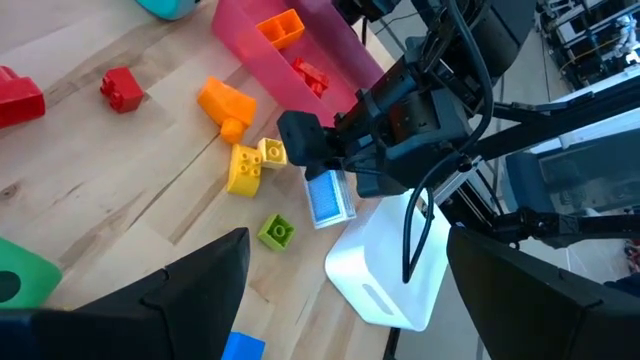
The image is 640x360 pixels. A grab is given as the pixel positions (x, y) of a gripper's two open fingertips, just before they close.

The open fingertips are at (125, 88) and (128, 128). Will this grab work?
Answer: No

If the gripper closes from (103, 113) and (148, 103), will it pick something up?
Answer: Yes

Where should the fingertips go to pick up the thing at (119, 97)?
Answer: [[100, 69], [136, 122]]

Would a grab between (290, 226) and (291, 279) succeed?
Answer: No

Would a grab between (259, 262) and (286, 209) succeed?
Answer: Yes

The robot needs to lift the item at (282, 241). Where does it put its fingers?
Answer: [[255, 217], [288, 248]]

